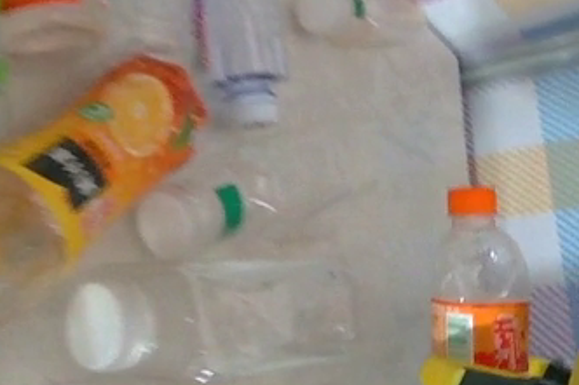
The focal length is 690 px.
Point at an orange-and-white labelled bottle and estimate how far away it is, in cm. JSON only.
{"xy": [482, 303], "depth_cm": 41.4}
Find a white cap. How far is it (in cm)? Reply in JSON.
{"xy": [110, 321], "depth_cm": 28.7}
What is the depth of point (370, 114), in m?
0.655
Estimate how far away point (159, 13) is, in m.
0.435
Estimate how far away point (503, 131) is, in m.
0.894
